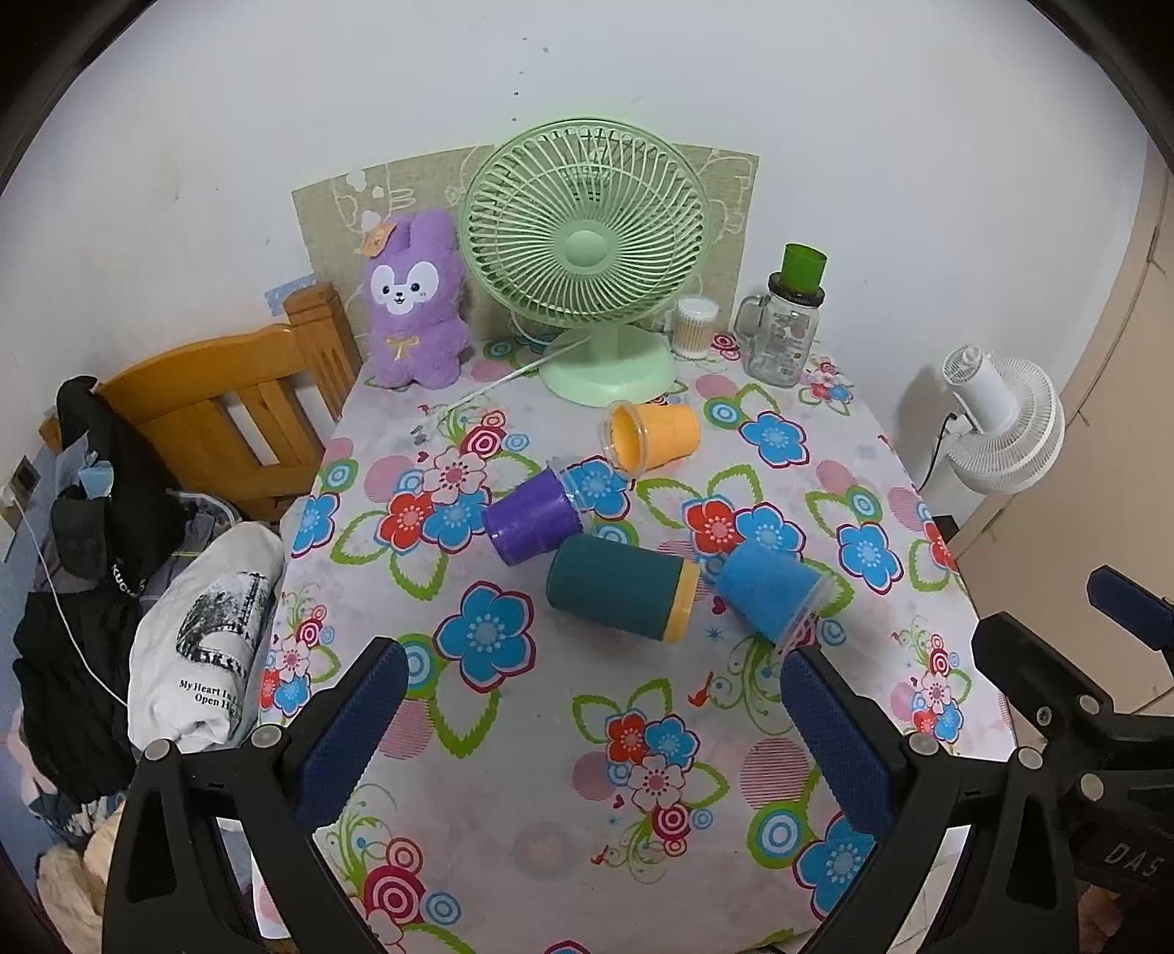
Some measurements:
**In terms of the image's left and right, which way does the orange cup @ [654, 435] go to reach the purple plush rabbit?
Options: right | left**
left

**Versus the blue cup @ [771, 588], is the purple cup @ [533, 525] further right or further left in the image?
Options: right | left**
left

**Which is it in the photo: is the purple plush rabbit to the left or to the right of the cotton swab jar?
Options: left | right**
left

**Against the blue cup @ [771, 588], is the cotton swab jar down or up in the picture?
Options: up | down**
up

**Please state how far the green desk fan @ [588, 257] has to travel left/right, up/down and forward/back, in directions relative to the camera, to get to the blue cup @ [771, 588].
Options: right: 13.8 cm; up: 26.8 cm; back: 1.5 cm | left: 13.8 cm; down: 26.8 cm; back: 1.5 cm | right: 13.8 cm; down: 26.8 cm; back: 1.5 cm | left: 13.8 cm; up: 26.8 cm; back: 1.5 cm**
right: 13.8 cm; down: 26.8 cm; back: 1.5 cm

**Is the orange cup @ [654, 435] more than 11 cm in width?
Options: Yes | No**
No

